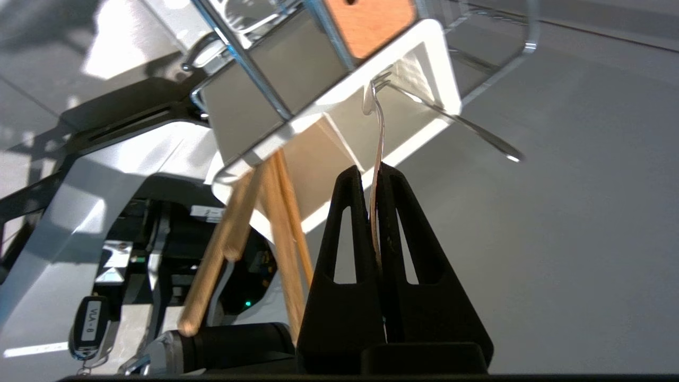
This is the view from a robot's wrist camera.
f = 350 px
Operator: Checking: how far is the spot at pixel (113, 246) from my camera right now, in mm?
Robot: approx. 533 mm
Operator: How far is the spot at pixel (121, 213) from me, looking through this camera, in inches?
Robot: approx. 20.3 in
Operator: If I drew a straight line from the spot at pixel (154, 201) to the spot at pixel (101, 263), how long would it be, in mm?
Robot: approx. 131 mm
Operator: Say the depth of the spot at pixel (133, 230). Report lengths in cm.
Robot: approx. 53.2 cm
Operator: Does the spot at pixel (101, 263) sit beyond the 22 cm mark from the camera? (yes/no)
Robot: yes
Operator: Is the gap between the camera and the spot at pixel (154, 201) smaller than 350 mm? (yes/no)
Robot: no
